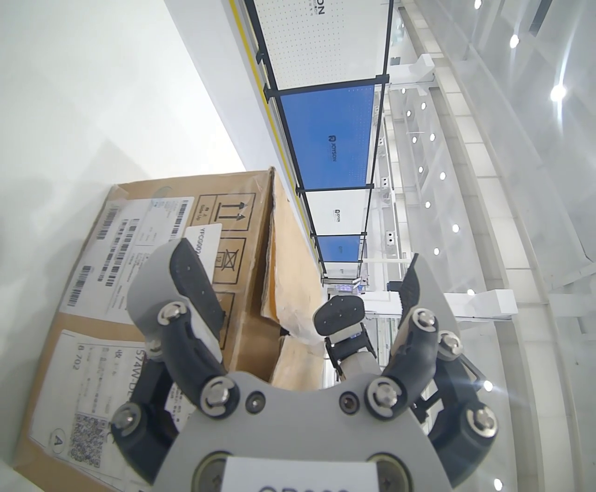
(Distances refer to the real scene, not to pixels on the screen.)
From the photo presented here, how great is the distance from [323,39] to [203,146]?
2.11 metres

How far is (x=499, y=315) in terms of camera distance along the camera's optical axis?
383.7 centimetres

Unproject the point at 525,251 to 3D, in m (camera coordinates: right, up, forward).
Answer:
(4.120, -0.101, 3.902)

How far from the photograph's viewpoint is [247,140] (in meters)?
1.86

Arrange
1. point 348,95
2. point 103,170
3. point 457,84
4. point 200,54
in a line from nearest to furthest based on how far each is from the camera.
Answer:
point 103,170 < point 200,54 < point 348,95 < point 457,84

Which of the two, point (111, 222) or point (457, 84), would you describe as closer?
point (111, 222)

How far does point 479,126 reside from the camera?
467.2 cm

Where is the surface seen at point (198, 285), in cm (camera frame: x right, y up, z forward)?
(-4.4, -1.6, 9.2)

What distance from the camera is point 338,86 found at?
2.06 m

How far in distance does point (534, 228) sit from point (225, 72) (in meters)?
5.22

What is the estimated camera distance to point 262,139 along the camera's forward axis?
217.1 cm

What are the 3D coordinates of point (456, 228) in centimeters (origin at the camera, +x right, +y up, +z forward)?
(349.3, 40.3, 503.4)

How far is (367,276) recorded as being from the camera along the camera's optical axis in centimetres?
622.7

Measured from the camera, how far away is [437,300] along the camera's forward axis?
0.304ft

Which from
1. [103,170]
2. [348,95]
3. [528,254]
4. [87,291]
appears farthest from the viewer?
[528,254]

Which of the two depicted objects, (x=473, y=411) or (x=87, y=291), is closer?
(x=473, y=411)

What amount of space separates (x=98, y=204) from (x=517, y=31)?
248.99 inches

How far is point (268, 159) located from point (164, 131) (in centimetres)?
223.1

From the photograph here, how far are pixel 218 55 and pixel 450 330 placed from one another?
193.3 centimetres

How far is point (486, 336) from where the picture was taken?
438.4 centimetres

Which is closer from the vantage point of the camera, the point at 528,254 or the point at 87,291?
the point at 87,291

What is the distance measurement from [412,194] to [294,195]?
4564mm

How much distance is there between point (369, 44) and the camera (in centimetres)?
173.1
